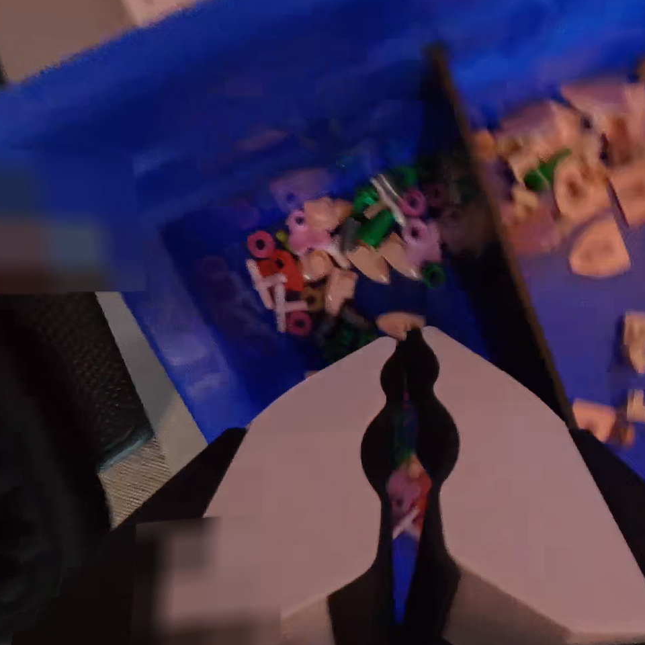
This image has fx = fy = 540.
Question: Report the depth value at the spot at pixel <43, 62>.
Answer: approx. 19.2cm

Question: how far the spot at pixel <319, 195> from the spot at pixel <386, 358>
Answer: approx. 7.1cm

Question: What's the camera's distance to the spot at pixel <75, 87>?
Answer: approx. 7.8cm

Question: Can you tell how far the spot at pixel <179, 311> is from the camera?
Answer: approx. 13.4cm

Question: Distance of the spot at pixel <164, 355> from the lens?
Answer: approx. 13.5cm

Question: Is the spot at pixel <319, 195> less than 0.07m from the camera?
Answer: no

